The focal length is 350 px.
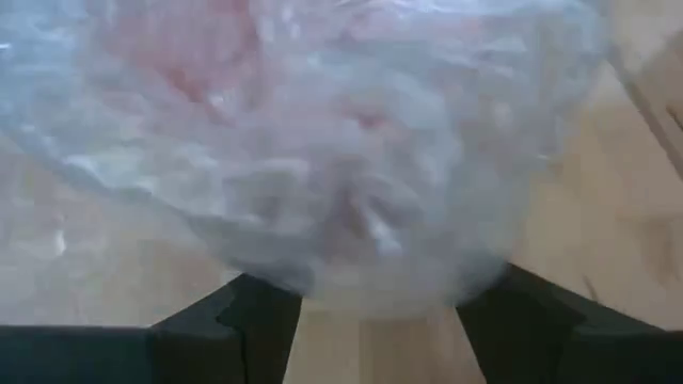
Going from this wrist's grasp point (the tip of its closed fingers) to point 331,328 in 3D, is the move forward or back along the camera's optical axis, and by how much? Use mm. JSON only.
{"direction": "forward", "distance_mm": 32}

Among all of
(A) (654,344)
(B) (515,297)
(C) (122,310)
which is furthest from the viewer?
(C) (122,310)

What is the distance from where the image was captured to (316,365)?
0.135 metres

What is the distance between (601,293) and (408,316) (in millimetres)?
86

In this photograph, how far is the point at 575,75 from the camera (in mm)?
211

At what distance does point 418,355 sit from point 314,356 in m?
0.042

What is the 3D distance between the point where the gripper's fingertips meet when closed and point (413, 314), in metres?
0.053

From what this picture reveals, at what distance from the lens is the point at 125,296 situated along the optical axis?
0.146 metres

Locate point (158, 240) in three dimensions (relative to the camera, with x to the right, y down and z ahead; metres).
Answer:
(-0.085, 0.022, 0.160)

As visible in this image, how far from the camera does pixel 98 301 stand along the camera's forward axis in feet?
0.477

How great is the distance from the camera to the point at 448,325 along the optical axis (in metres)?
0.142

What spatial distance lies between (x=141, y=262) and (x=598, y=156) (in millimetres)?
232

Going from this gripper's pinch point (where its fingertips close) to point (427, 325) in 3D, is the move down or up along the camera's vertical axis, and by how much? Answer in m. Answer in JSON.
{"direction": "down", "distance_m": 0.036}

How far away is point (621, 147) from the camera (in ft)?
0.604

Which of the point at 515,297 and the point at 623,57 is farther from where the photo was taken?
the point at 623,57

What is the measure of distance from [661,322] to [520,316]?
12.6 cm

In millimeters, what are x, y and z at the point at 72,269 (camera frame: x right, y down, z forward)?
(-119, 33, 152)

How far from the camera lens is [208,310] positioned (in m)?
0.062

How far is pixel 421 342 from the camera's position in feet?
0.457

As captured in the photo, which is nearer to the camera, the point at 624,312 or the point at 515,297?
the point at 515,297

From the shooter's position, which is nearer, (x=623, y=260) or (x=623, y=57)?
(x=623, y=260)

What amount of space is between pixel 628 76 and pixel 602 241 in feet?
0.386

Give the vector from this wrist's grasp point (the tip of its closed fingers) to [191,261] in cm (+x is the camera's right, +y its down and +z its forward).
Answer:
(-7.7, 1.2, 4.5)

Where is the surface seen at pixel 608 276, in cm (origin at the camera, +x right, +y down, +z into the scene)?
(11.9, 3.7, 15.2)

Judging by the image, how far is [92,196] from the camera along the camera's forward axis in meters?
0.170

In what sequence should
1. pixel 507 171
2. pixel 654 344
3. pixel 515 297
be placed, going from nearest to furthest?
pixel 654 344, pixel 515 297, pixel 507 171

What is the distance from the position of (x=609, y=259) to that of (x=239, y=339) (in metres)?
0.171
